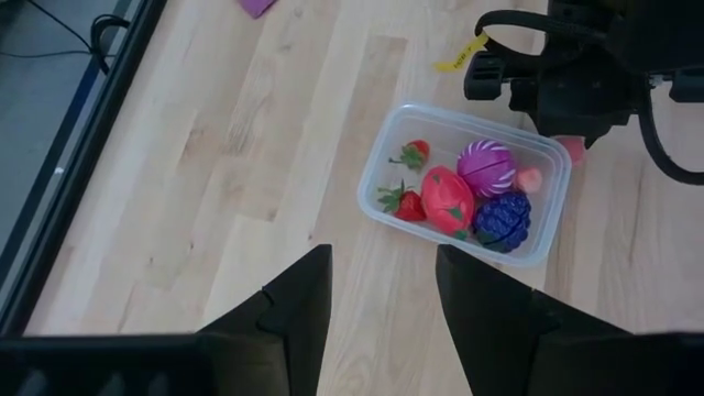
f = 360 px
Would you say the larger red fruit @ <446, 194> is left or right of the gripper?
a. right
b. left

a

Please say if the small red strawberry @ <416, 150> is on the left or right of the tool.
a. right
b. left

a

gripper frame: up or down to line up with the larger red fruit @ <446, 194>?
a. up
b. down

b

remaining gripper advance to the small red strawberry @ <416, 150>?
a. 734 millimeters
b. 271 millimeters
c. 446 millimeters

b

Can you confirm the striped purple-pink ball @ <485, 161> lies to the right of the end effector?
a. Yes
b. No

a

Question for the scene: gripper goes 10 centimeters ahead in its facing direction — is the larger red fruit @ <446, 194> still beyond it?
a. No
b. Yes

b

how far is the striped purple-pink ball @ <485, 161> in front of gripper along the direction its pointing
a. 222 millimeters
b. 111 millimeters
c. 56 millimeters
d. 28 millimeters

a

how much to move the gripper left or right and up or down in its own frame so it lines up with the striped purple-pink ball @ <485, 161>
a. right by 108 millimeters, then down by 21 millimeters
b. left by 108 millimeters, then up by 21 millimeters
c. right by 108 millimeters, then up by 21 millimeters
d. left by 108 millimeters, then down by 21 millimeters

a

